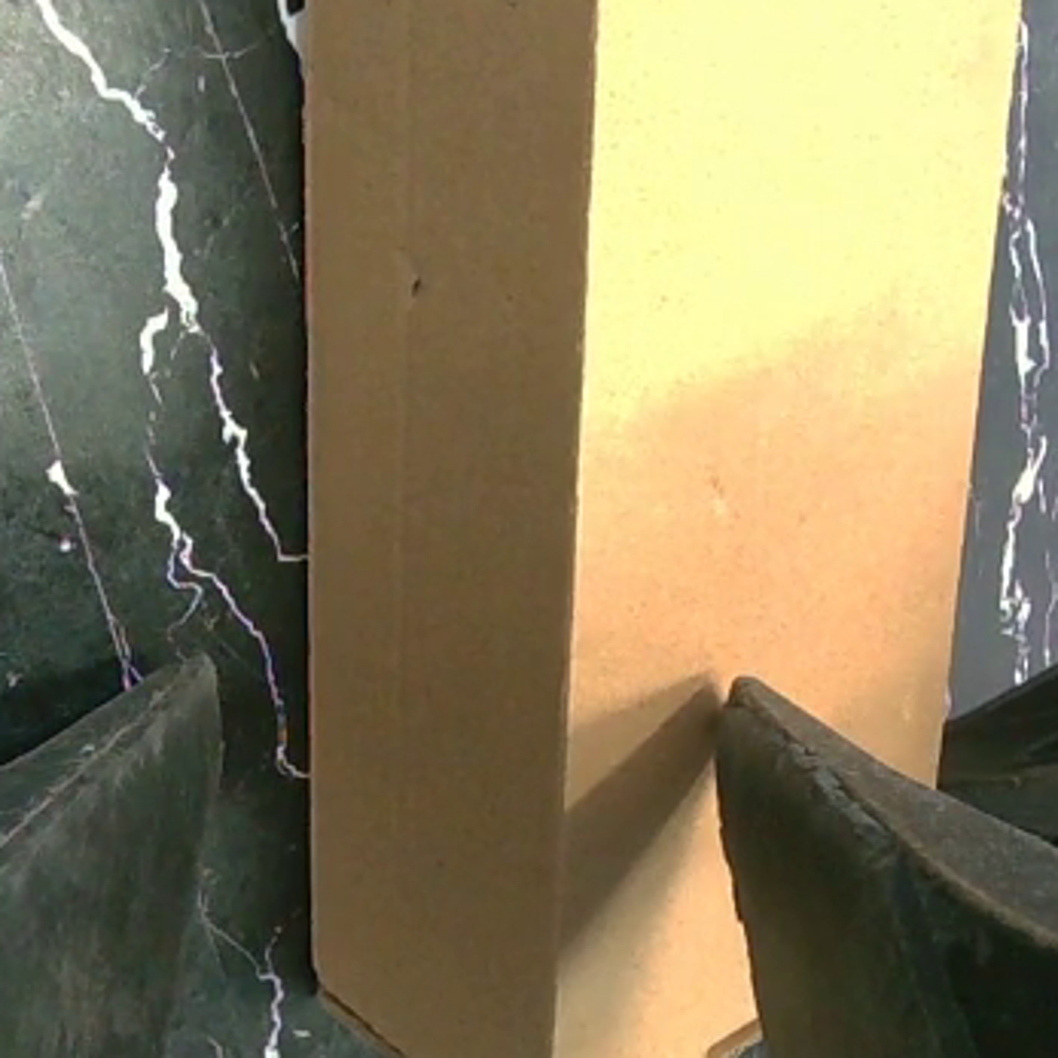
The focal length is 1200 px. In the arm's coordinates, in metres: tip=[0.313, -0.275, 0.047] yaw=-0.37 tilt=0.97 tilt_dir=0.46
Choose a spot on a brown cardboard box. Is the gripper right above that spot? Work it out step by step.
Brown cardboard box: pixel (663, 74)
Going straight down, the gripper lands at: (460, 705)
Error right in the picture ~ 0.008 m
Error up in the picture ~ 0.072 m
Picture right, in the arm's axes = (cos(yaw), sin(yaw)) = (cos(-0.37), sin(-0.37)) = (0.932, -0.362)
Picture up, in the arm's axes = (-sin(yaw), cos(yaw)) = (0.362, 0.932)
Move = error right * picture right + error up * picture up = 0.008 * (0.932, -0.362) + 0.072 * (0.362, 0.932) = (0.034, 0.064) m
Target = tip + move = (0.313, -0.275) + (0.034, 0.064) = (0.347, -0.211) m
Distance to move = sqrt(0.034**2 + 0.064**2) = 0.072 m
Lined up (within 0.02 m)? 0.072 >= 0.02, so no
